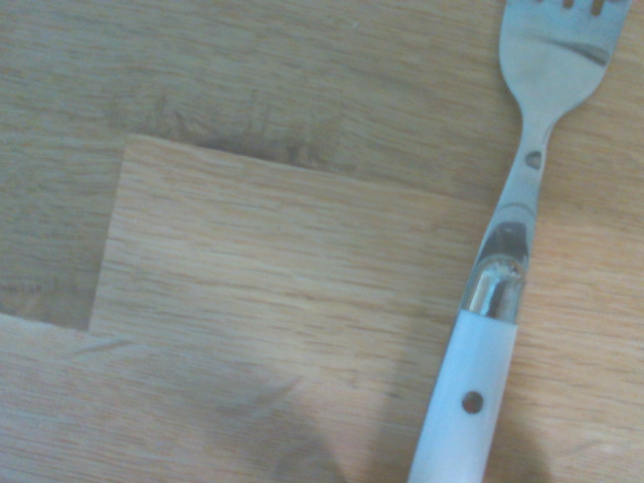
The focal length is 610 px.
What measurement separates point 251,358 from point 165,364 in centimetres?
2.1

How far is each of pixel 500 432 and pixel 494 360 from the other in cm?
2.4

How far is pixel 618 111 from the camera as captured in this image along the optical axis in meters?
0.147

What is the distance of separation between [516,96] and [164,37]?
0.086m

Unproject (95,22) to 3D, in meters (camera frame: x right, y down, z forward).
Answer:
(-0.056, -0.054, 0.152)

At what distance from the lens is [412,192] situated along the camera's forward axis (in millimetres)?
148

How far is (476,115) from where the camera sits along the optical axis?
148 mm

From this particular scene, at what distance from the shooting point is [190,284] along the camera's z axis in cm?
15.0

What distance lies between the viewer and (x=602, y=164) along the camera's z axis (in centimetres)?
14.7

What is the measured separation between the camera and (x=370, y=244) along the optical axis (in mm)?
149

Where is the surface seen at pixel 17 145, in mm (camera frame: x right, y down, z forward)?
(-75, -24, 152)

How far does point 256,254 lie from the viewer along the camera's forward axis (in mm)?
150

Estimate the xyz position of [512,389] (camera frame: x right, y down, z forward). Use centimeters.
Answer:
(4.6, 3.5, 14.7)

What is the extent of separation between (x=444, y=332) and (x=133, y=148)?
0.088 metres

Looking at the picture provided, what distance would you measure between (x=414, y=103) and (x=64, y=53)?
8.7cm

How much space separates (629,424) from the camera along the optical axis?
0.146 m

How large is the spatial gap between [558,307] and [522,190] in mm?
30

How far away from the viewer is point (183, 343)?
15.0cm
